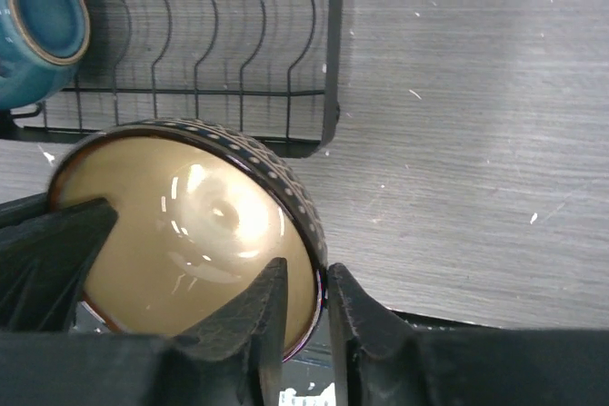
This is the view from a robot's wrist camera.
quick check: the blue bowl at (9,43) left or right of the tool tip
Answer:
Left.
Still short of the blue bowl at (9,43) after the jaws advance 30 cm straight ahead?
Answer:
No.
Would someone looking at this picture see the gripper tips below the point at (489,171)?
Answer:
Yes.
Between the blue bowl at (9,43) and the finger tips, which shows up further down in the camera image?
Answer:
The finger tips.
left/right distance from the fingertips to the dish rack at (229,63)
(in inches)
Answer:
Left by 2.4 in.
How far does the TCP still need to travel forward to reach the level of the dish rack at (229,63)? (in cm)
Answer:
19.9 cm.
